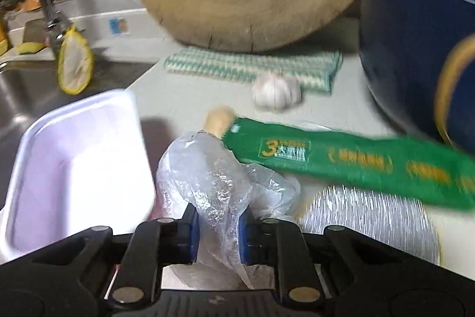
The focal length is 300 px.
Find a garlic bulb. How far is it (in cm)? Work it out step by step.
Location: (277, 95)
Edges: (251, 89), (302, 95)
Size in the image = sqrt((302 - 251)^2 + (95 - 89)^2) = 51 px
Real size: about 5.5 cm
Distance = focal length * real size / size in the image = 300 * 5.5 / 51 = 32.4 cm
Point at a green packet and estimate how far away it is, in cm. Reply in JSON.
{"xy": [364, 166], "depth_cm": 17.9}
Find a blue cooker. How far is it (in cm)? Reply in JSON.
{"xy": [453, 33], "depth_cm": 14.0}
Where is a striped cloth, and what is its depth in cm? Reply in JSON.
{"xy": [252, 65], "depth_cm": 36.7}
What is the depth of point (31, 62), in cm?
65.6
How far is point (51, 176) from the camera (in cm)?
25.9
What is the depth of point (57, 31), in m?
0.49
